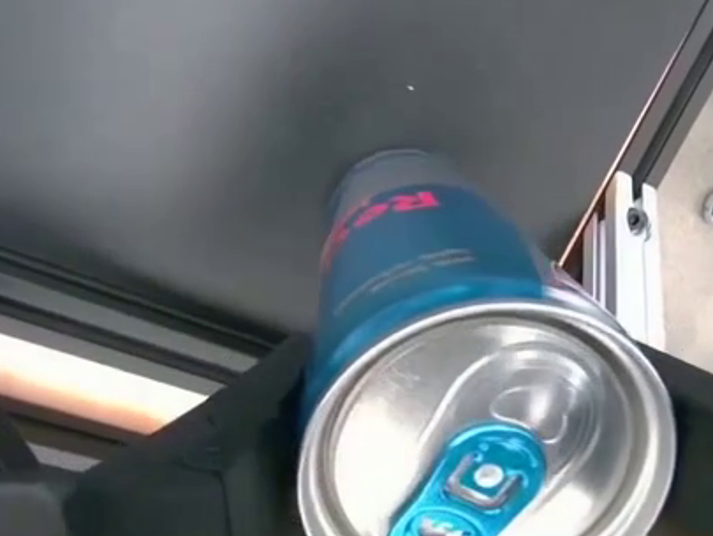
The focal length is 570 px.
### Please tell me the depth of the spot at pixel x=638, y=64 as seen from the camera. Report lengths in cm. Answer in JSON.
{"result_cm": 19}

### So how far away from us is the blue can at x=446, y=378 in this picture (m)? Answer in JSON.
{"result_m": 0.07}

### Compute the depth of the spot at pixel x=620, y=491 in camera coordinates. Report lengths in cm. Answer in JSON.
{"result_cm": 8}

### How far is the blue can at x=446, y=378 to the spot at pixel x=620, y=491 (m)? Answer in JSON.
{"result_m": 0.03}

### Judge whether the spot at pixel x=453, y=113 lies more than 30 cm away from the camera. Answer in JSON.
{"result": false}

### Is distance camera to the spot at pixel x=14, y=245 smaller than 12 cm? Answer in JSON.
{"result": false}

